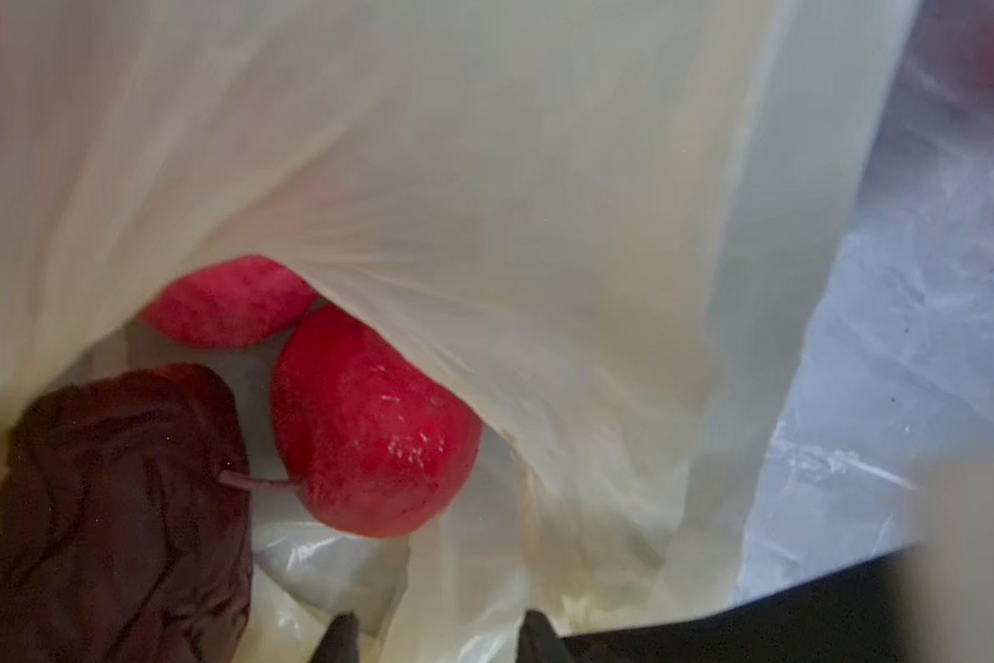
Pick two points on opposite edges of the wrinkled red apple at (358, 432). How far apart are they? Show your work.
Actual span ≈ 5.8 cm
Edges: (271, 390), (463, 483)
Span in the image = sqrt((463 - 271)^2 + (483 - 390)^2) = 213 px
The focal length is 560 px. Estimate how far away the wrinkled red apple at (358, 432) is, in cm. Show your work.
Depth = focal length * actual span / span in the image = 560 * 5.8 / 213 = 15.2 cm
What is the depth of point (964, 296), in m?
0.298
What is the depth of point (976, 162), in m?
0.313
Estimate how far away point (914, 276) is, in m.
0.287
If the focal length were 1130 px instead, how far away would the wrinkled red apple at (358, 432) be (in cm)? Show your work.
Depth = focal length * actual span / span in the image = 1130 * 5.8 / 213 = 30.8 cm
